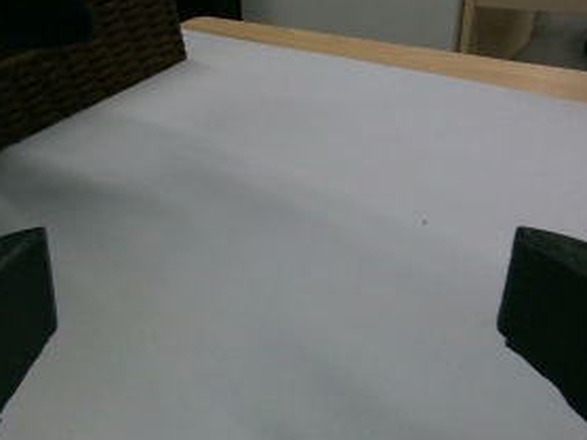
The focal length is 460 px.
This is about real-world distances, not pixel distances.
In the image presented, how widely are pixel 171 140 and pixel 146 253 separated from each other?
0.138m

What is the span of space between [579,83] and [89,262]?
421 mm

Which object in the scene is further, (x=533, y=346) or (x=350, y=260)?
(x=350, y=260)

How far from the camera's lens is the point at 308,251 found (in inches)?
10.37

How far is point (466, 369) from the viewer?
203 mm

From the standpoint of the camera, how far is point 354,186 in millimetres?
307

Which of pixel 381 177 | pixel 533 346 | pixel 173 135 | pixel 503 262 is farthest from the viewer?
pixel 173 135

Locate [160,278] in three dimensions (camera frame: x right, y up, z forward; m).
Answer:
(-0.076, -0.034, 0.255)

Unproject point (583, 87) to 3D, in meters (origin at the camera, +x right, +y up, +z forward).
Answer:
(0.240, 0.111, 0.411)

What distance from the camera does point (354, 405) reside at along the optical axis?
194 mm

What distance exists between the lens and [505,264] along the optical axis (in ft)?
0.808

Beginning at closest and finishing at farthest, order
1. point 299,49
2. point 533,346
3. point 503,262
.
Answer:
point 533,346
point 503,262
point 299,49

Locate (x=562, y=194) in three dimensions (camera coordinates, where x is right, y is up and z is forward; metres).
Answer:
(0.154, 0.015, 0.284)

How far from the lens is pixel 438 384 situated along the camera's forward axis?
0.199m

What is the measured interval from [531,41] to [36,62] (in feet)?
6.332

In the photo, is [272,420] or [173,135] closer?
[272,420]

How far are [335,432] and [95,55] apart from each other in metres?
0.406

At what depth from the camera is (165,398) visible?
199 mm

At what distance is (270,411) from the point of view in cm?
19.3

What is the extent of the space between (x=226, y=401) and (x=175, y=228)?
0.126m

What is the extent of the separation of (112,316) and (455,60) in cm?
41.4

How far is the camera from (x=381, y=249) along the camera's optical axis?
10.29 inches
